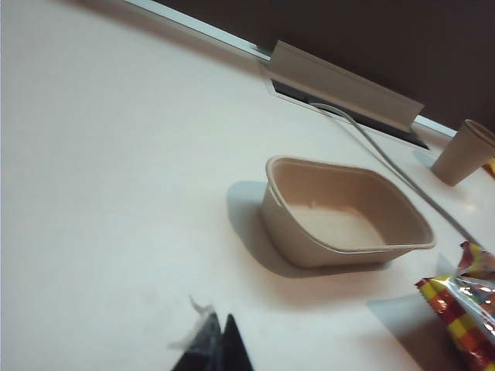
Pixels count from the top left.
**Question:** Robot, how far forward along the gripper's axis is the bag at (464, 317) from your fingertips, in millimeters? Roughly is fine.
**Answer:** 124

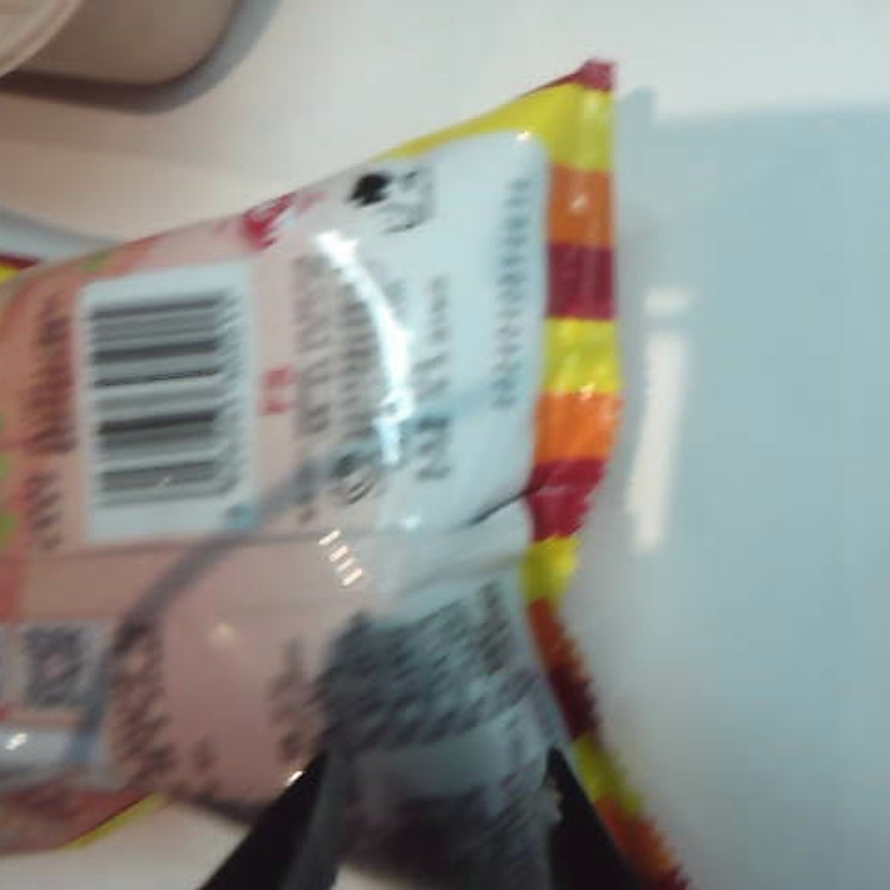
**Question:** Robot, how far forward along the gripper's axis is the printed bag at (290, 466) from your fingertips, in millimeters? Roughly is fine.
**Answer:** 33

